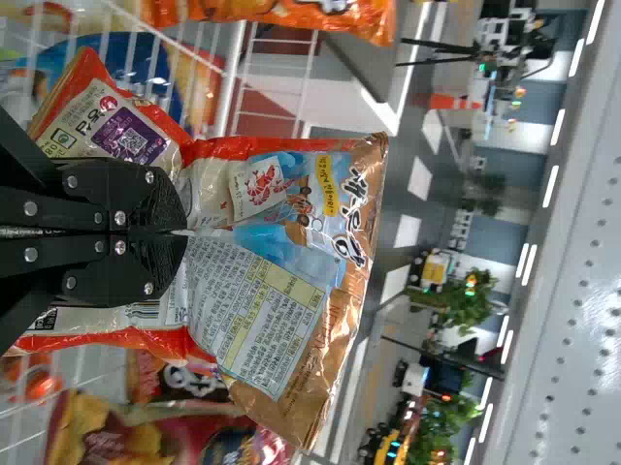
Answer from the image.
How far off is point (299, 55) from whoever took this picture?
164 cm
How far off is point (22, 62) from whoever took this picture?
41 cm
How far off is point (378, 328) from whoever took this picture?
596 cm
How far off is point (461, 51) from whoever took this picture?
196 cm
